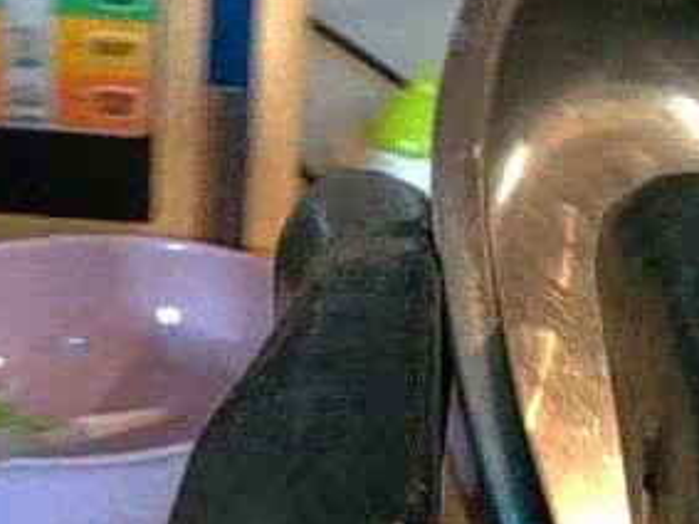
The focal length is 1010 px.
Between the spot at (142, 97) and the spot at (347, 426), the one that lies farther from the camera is the spot at (142, 97).
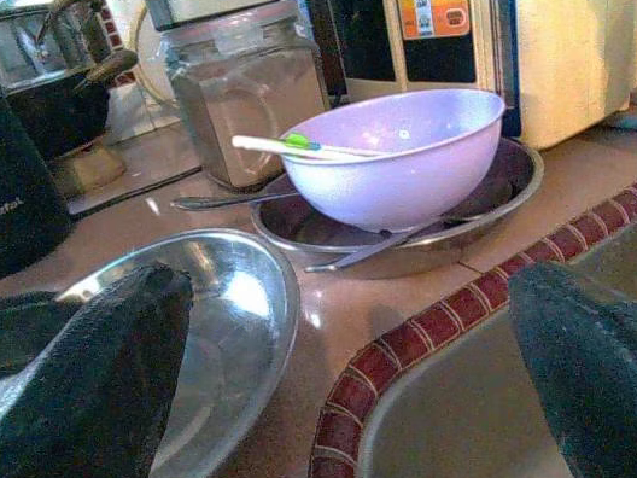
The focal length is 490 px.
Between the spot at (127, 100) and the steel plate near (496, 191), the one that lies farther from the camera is the spot at (127, 100).
